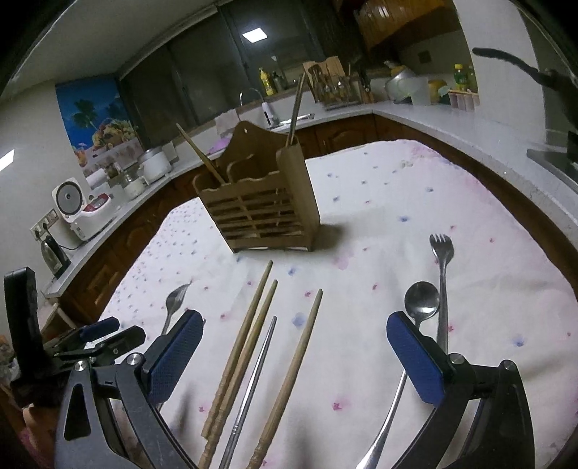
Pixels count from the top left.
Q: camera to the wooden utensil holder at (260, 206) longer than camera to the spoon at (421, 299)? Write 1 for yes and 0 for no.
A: 1
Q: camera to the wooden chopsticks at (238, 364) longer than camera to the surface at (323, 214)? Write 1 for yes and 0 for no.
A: 0
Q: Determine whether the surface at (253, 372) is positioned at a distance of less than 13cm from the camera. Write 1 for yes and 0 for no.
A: 0
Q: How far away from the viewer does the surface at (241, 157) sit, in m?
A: 0.309m
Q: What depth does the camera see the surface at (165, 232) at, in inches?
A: 22.2in
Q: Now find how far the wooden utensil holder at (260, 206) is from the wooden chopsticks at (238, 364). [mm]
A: 192mm
